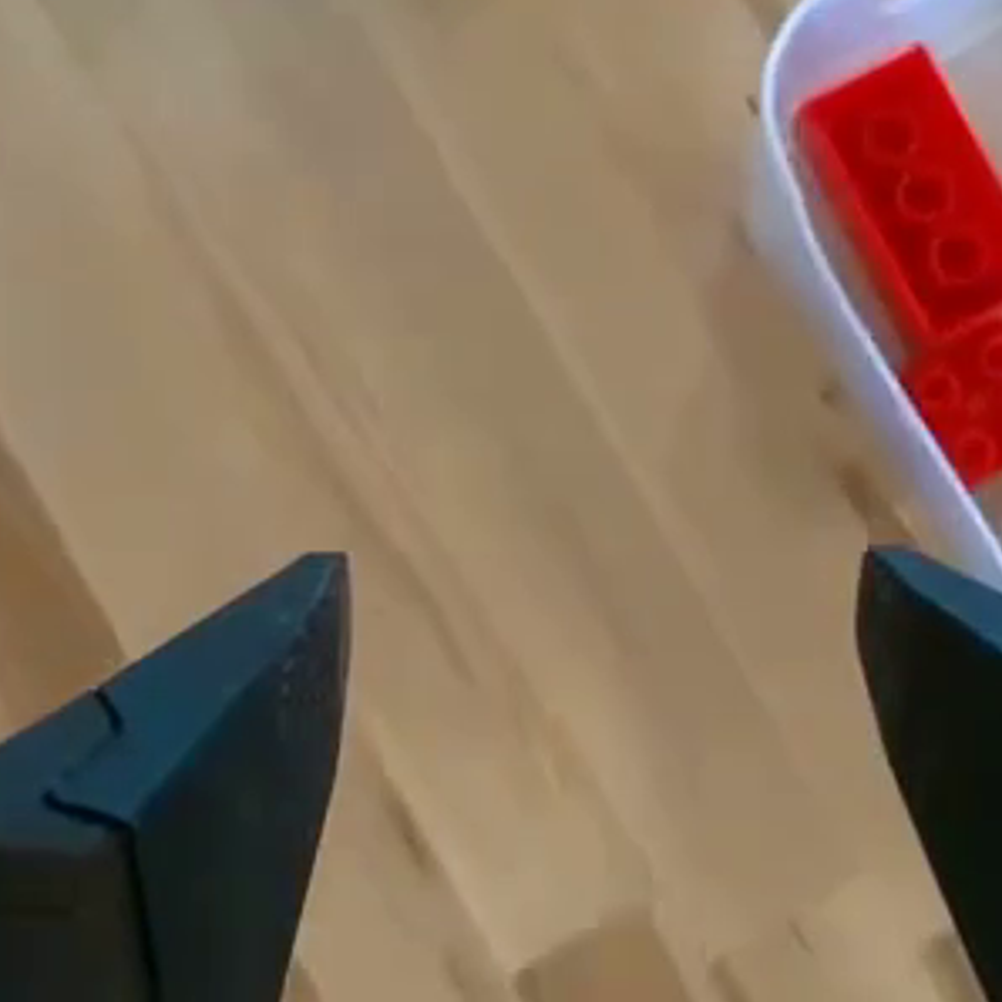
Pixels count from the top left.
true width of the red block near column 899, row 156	0.035 meters.
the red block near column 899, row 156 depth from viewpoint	0.250 meters.
